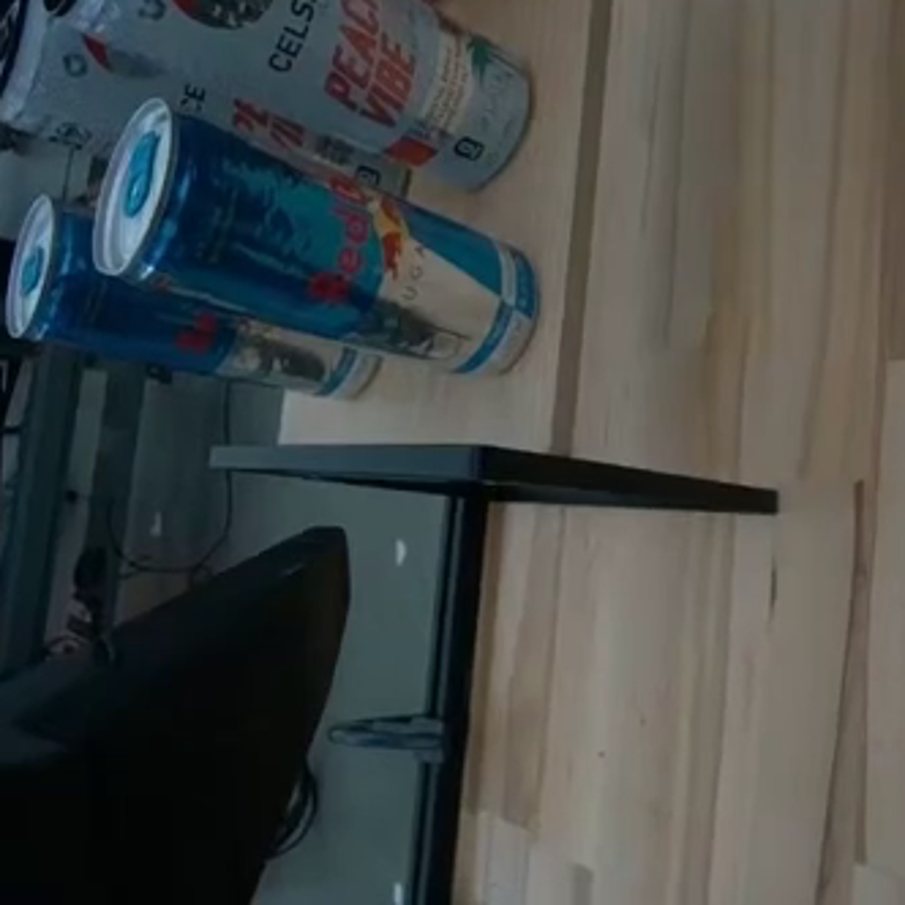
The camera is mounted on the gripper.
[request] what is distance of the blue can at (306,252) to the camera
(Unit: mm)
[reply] 251 millimetres.
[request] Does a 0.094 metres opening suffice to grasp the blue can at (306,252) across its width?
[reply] Yes
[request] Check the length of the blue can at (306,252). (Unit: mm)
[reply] My estimate is 138 millimetres.
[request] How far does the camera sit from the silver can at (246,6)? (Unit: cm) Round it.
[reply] Roughly 25 centimetres from the viewpoint.
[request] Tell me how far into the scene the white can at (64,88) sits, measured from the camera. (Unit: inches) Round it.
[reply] Maybe 11 inches.
